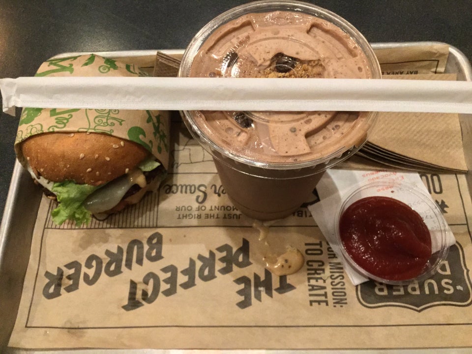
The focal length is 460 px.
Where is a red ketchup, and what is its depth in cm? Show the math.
Pixel: (385, 238)
Endpoints: (345, 210), (426, 263)
Size in pixels = √((426 − 345)² + (263 − 210)²) = 97 px
True size ≈ 6.5 cm
Depth = focal length × true size / size in pixels = 460 × 6.5 / 97 = 30.8 cm
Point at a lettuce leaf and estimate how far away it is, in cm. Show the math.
Pixel: (79, 195)
Endpoints: (50, 214), (155, 160)
Size in pixels = √((155 − 50)² + (214 − 160)²) = 118 px
True size ≈ 8.1 cm
Depth = focal length × true size / size in pixels = 460 × 8.1 / 118 = 31.6 cm
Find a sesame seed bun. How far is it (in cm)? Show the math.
Pixel: (81, 157)
Endpoints: (23, 155), (145, 158)
Size in pixels = √((145 − 23)² + (158 − 155)²) = 122 px
True size ≈ 8.3 cm
Depth = focal length × true size / size in pixels = 460 × 8.3 / 122 = 31.3 cm
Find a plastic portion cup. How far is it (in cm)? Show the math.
Pixel: (415, 204)
Endpoints: (345, 197), (448, 250)
Size in pixels = √((448 − 345)² + (250 − 197)²) = 116 px
True size ≈ 8.3 cm
Depth = focal length × true size / size in pixels = 460 × 8.3 / 116 = 32.9 cm
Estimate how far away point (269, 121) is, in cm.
24.3
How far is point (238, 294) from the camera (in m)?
0.313
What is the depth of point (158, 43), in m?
0.415
